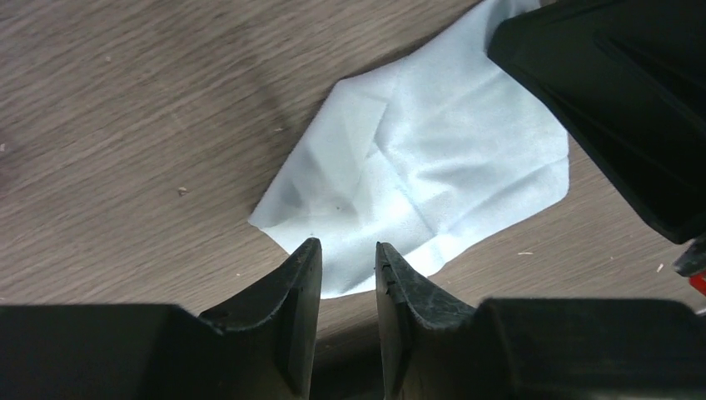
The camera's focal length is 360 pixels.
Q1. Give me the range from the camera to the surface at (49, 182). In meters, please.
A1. 0.125 meters

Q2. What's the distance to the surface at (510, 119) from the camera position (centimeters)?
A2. 14.8 centimeters

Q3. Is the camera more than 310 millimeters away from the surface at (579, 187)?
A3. No

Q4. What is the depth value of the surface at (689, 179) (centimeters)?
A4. 9.1 centimeters

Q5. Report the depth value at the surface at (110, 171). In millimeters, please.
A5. 127 millimeters

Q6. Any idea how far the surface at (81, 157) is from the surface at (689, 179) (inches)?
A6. 7.2 inches

